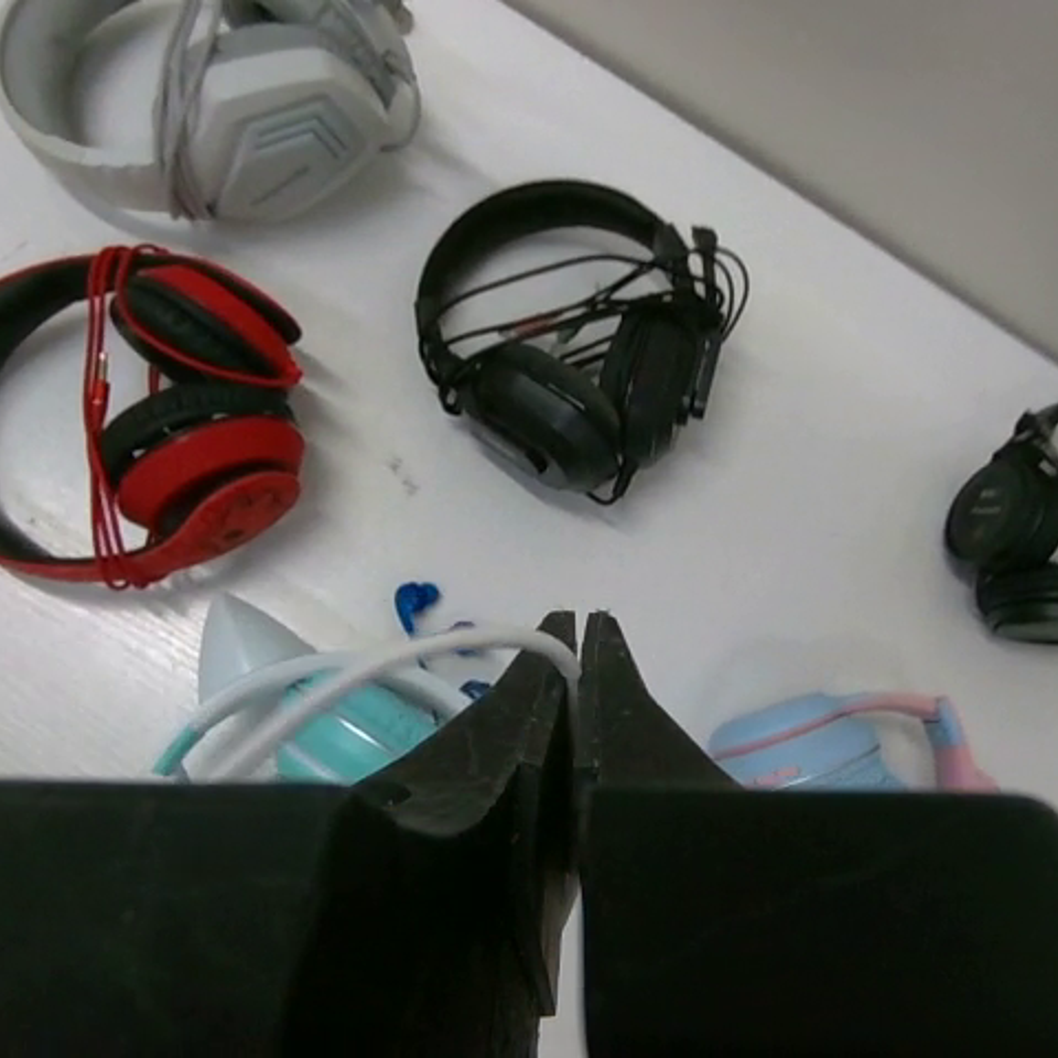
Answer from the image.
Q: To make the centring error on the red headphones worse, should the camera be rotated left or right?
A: Right.
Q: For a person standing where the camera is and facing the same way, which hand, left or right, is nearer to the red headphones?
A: Left.
